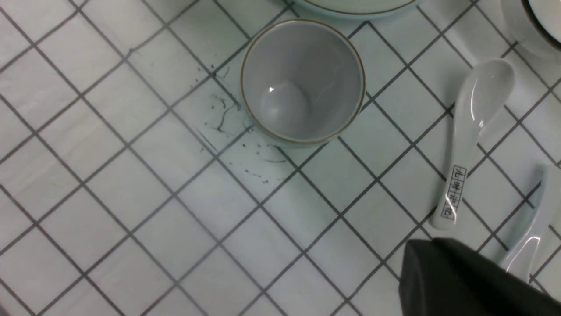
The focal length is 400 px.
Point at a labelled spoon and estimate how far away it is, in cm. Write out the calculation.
Location: (488, 86)
Edges: (430, 222), (499, 59)
Apparent span = √((499 - 430)² + (222 - 59)²) = 177 px
True span ≈ 13.1 cm
Distance from the camera = focal length · true span / apparent span = 400 · 13.1 / 177 = 29.6 cm
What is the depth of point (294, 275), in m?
0.29
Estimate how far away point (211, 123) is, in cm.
29.4
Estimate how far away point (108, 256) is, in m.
0.28
